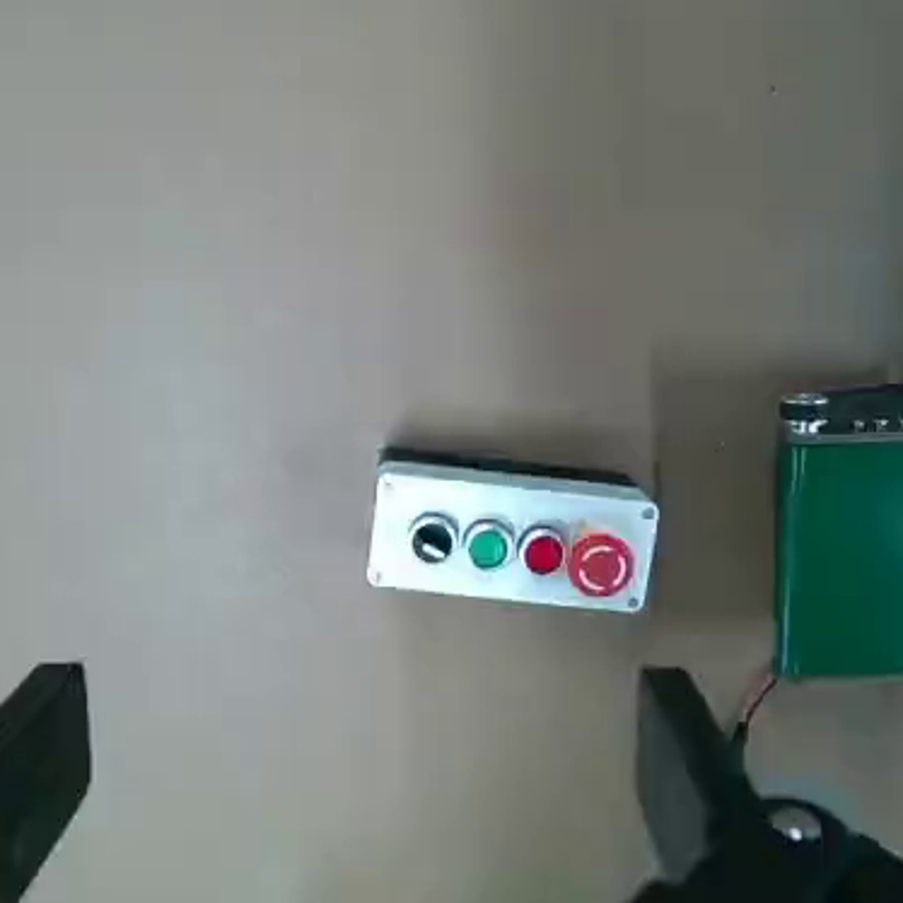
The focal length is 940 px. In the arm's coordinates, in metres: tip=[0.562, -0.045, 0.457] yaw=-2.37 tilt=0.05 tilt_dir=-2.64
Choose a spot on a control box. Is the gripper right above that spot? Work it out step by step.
Control box: pixel (513, 532)
Where the gripper would land: (385, 357)
Offset right in the image ≈ 0.076 m
Offset up in the image ≈ -0.097 m
Image right, in the arm's axes = (cos(yaw), sin(yaw)) = (cos(-2.37), sin(-2.37)) = (-0.717, -0.697)
Image up, in the arm's axes = (-sin(yaw), cos(yaw)) = (0.697, -0.717)
Move = offset right * image right + offset up * image up = 0.076 * (-0.717, -0.697) + (-0.097) * (0.697, -0.717) = (-0.122, 0.017) m
Target = tip + move = (0.562, -0.045) + (-0.122, 0.017) = (0.440, -0.028) m
Distance to move = sqrt((-0.122)^2 + 0.017^2) = 0.123 m
Lined up (within 0.02 m)? 0.123 >= 0.02, so no
